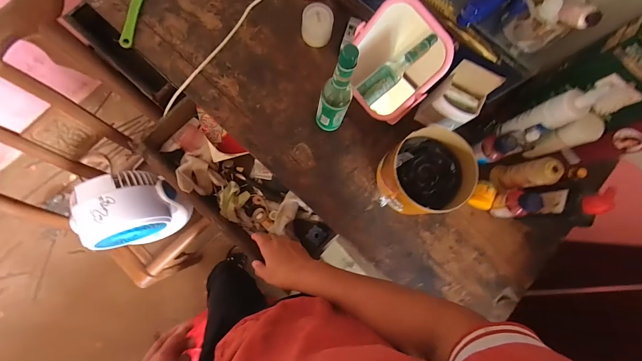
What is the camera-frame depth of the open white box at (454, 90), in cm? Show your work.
Opposite edges: (482, 66), (424, 125)
Physical span across the view ≈ 14.6 cm
Span in pixels = √((482 - 424)² + (125 - 66)²) = 83 px
Focal length ≈ 300 px
Depth = focal length × physical span / span in pixels = 300 × 14.6 / 83 = 52.8 cm
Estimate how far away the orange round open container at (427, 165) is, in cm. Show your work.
Opposite edges: (376, 170), (478, 170)
Physical span across the view ≈ 18.2 cm
Span in pixels = 478 - 376 = 102 px
Depth = focal length × physical span / span in pixels = 300 × 18.2 / 102 = 53.5 cm
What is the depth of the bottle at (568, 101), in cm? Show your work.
Opposite edges: (498, 134), (621, 78)
Physical span across the view ≈ 22.4 cm
Span in pixels = √((621 - 498)² + (134 - 78)²) = 135 px
Depth = focal length × physical span / span in pixels = 300 × 22.4 / 135 = 49.8 cm
